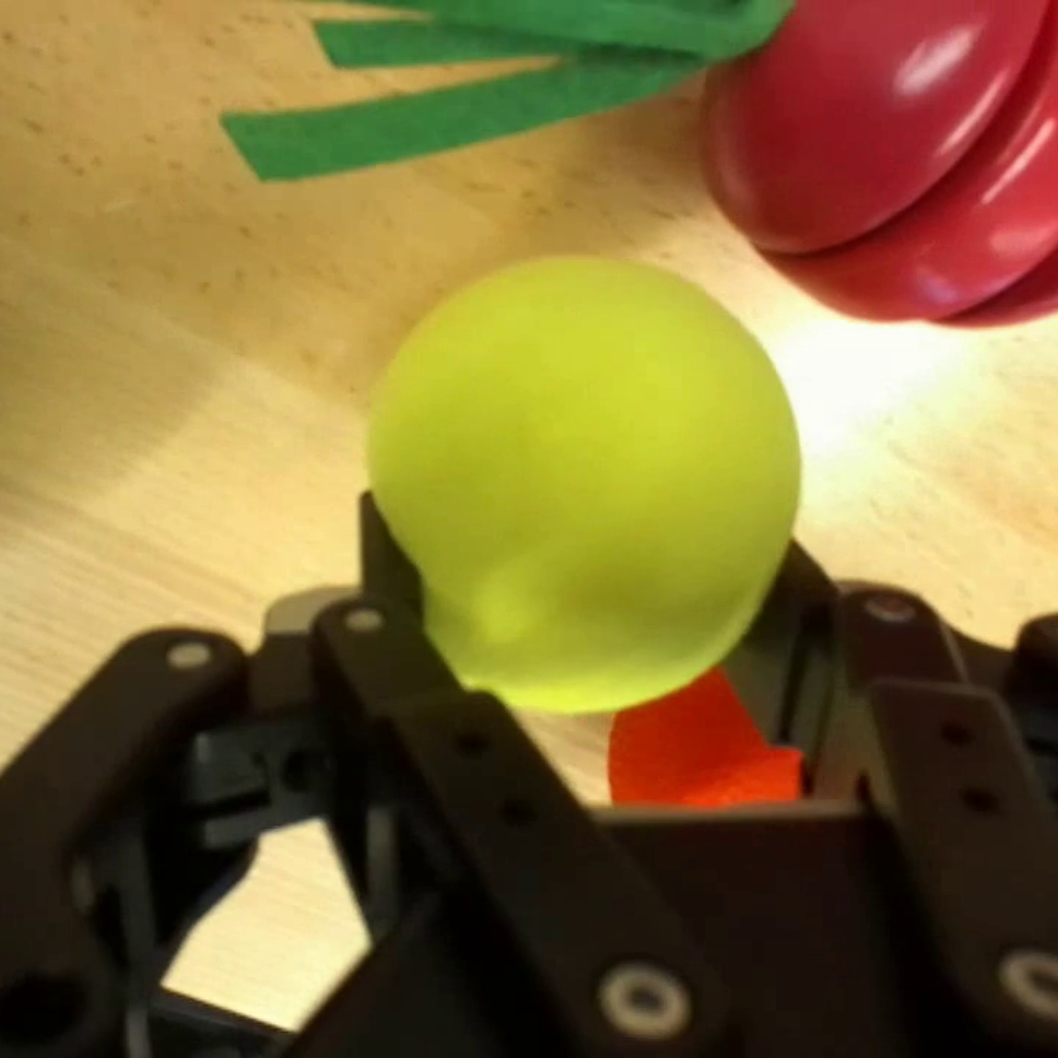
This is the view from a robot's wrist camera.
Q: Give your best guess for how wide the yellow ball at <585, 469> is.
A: 5.4 centimeters
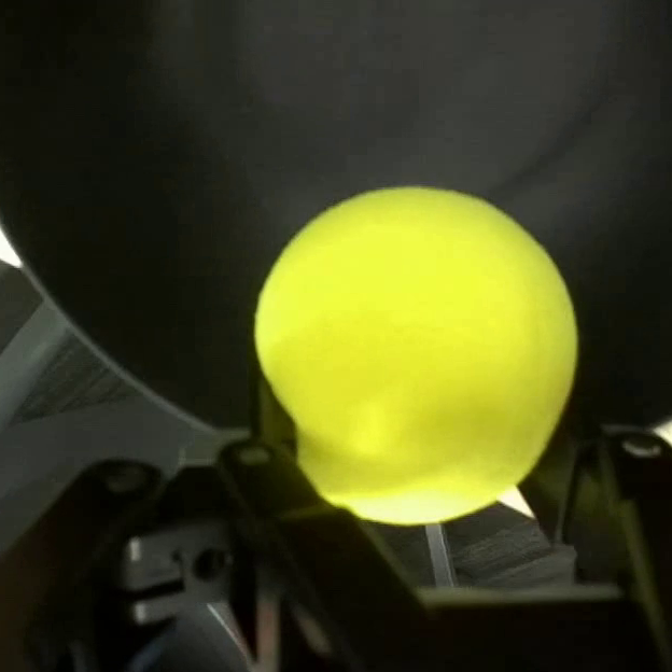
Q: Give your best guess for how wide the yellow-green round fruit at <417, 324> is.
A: 5.6 centimeters
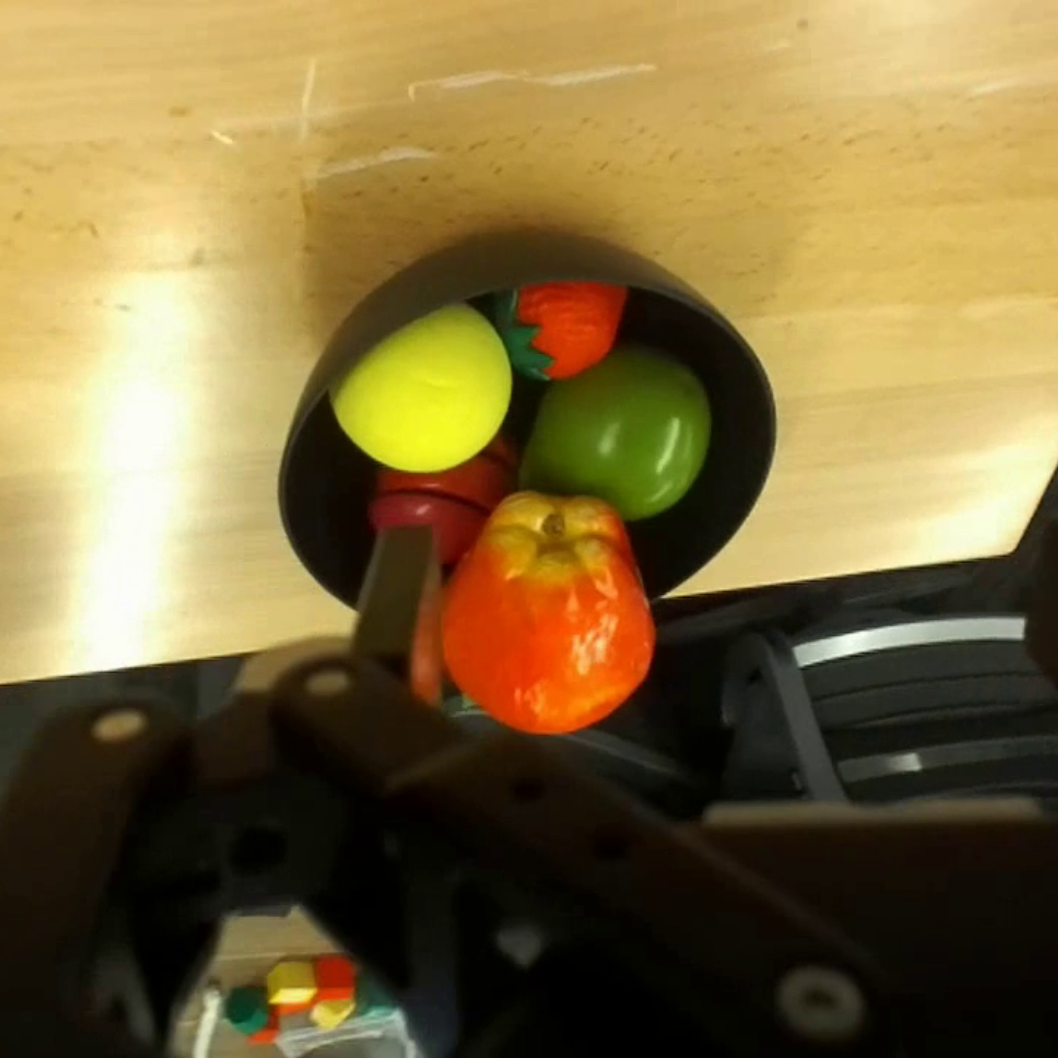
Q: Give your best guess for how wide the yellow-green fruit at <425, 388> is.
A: 5.7 centimeters
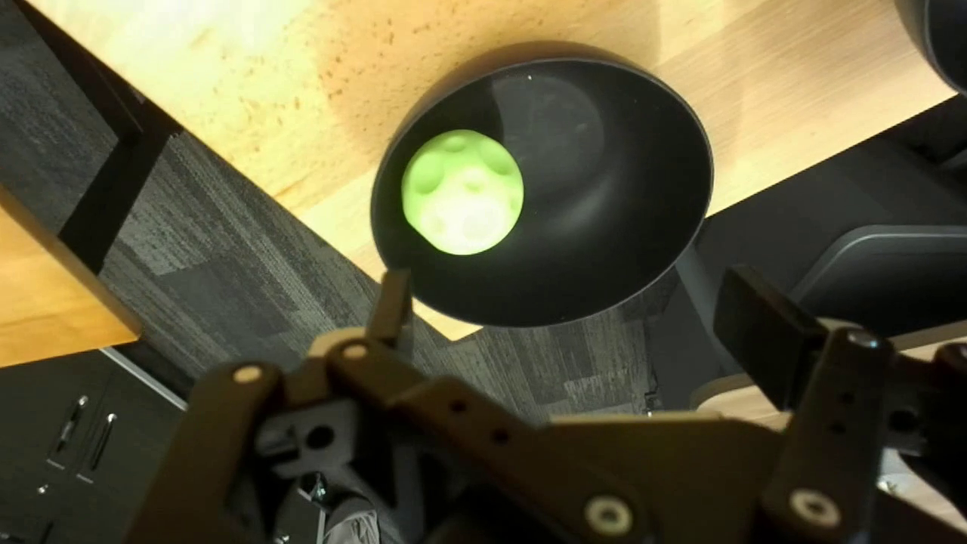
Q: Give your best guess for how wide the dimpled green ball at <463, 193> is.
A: 6.1 centimeters
